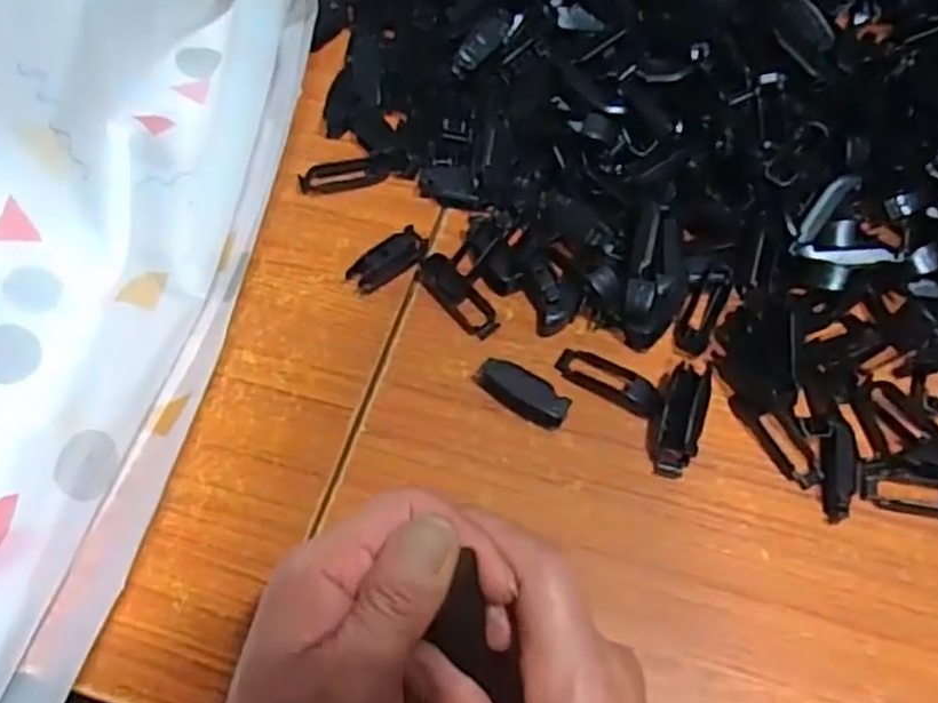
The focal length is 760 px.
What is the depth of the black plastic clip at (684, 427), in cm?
38.0
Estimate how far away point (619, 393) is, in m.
0.397
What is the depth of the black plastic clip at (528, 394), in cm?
39.0
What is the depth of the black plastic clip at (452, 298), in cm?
42.1
